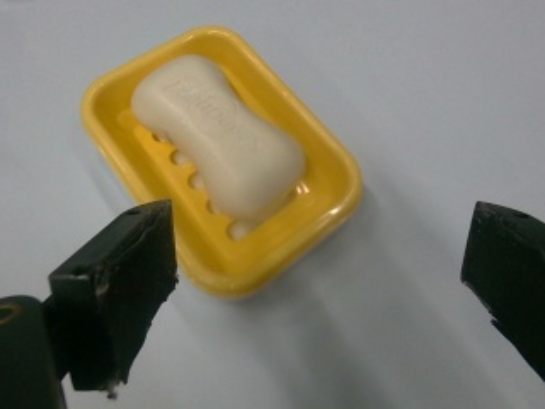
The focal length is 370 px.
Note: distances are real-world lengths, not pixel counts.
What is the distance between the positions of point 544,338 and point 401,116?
7.21 inches

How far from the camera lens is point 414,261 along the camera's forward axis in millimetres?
197

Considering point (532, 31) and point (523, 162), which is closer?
point (523, 162)

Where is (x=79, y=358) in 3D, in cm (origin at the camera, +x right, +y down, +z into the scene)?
(-3.5, 2.8, 6.8)

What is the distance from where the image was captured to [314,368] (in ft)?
0.58

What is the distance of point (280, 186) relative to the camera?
17.0 cm

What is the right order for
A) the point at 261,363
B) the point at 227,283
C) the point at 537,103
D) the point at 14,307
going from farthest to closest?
1. the point at 537,103
2. the point at 261,363
3. the point at 227,283
4. the point at 14,307

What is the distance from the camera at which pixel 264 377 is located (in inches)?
6.87

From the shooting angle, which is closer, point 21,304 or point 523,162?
point 21,304

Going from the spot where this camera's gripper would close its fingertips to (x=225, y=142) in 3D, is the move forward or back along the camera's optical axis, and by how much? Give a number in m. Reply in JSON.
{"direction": "forward", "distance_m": 0.056}

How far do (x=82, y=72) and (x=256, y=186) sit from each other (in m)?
0.15

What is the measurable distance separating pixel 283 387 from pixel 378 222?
9.8 centimetres

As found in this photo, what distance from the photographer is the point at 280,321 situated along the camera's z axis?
18.4cm

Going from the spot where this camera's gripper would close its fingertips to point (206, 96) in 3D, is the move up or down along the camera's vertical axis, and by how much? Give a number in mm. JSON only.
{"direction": "up", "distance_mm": 58}

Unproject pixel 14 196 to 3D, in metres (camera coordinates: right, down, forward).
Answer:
(-0.137, -0.004, 0.199)

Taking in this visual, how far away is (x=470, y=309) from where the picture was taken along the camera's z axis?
19.0cm

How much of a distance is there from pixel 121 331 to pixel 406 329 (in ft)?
0.51

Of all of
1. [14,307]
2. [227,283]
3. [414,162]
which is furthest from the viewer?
[414,162]

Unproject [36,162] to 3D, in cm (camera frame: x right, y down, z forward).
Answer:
(-13.0, -2.3, 20.7)

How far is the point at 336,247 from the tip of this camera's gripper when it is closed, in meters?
0.09

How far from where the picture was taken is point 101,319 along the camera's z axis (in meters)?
0.07

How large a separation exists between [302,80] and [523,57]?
160 millimetres

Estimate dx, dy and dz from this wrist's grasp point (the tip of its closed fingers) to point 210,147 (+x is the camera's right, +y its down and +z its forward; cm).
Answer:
(-4.0, -3.2, 5.7)

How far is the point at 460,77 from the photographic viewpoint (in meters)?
0.24

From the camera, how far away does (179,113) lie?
6.86 inches

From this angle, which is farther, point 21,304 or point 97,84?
point 97,84

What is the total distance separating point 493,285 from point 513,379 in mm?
139
